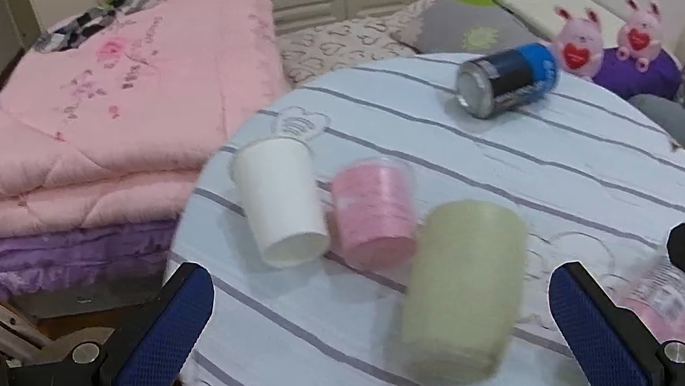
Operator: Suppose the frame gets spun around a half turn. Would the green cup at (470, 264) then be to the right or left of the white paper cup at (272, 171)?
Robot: Left.
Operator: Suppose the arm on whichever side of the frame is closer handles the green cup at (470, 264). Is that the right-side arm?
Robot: Yes.
